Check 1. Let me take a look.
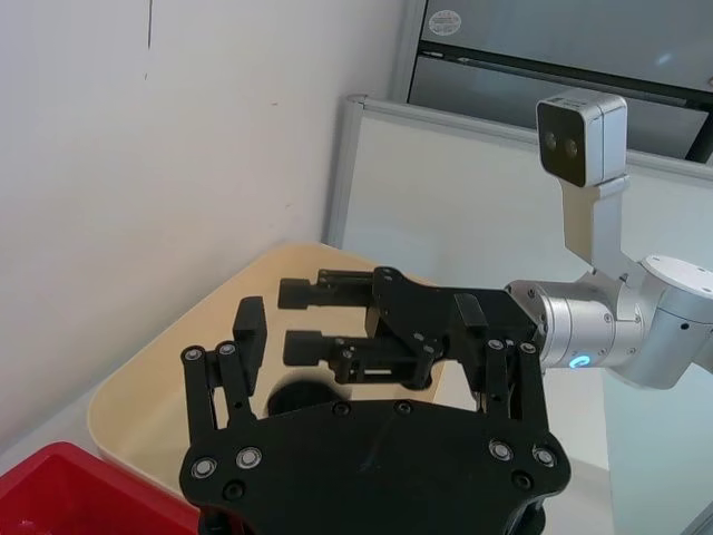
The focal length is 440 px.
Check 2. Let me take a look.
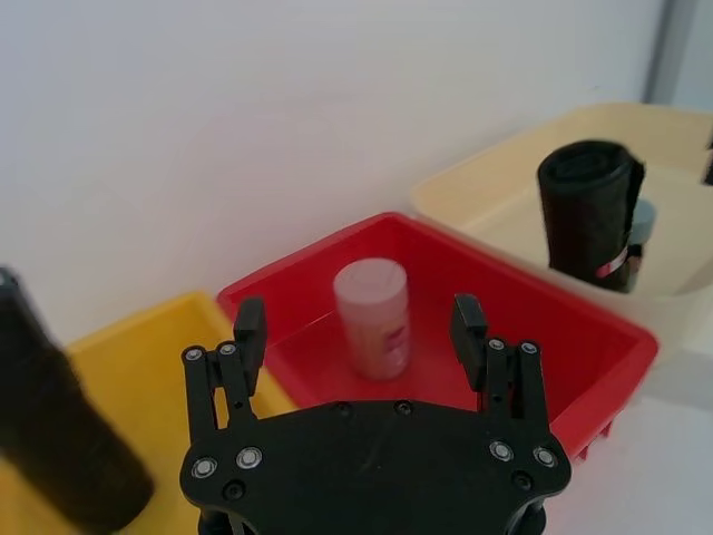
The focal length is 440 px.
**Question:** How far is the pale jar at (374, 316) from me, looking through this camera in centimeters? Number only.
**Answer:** 29.1

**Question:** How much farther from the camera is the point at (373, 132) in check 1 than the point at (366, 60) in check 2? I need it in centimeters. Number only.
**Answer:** 26.3

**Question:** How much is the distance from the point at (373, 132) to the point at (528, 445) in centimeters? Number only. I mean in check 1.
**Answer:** 62.9

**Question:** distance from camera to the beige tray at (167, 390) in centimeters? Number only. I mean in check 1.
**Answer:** 41.5

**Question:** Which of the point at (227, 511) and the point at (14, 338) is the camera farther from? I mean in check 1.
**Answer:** point at (14, 338)

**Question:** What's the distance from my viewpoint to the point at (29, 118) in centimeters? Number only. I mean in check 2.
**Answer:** 28.0

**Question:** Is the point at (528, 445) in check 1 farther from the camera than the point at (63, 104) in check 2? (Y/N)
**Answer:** N

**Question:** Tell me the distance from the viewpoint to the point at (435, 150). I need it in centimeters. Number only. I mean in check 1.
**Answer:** 66.4

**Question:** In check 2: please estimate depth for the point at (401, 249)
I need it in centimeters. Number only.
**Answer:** 41.5

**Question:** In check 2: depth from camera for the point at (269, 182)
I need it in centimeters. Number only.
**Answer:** 40.9

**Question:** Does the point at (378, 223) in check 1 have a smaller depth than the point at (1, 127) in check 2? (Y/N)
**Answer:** N

